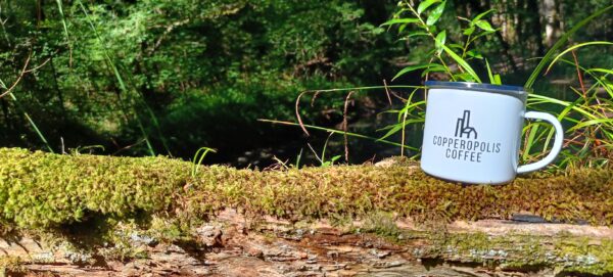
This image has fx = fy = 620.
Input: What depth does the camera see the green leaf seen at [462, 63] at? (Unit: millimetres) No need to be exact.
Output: 643 millimeters
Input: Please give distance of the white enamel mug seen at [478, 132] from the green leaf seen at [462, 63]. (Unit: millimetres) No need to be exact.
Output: 163 millimeters
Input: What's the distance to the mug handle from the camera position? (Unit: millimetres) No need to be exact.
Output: 510 millimeters
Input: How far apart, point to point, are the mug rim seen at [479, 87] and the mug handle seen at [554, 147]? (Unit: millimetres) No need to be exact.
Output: 84 millimeters
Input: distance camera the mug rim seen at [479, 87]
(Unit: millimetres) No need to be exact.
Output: 491 millimeters
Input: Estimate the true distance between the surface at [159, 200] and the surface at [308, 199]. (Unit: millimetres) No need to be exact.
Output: 125 millimeters
